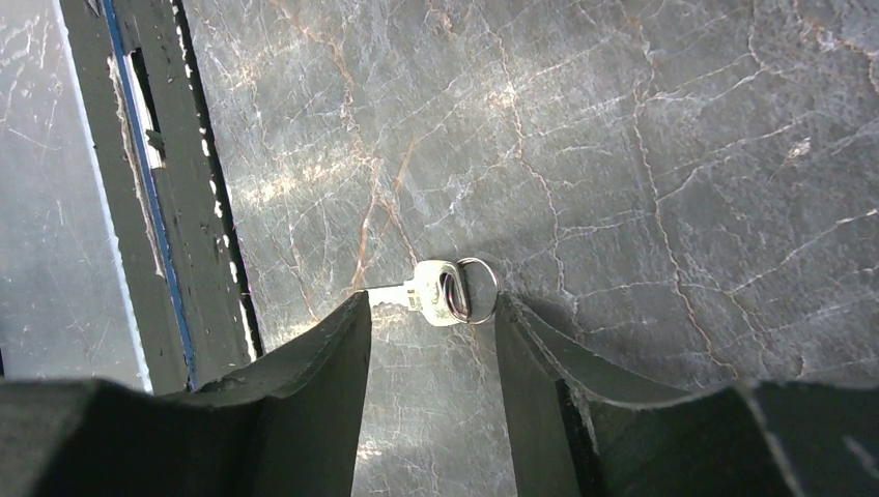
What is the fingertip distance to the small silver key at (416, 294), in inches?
0.8 inches

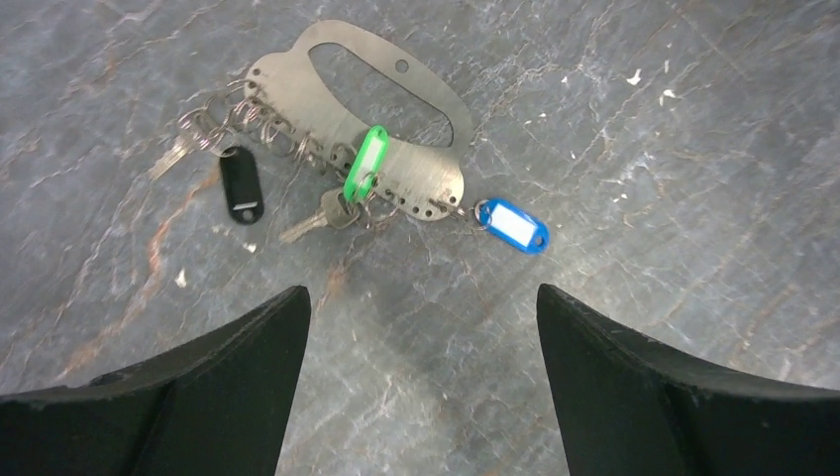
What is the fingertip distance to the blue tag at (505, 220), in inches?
5.4 inches

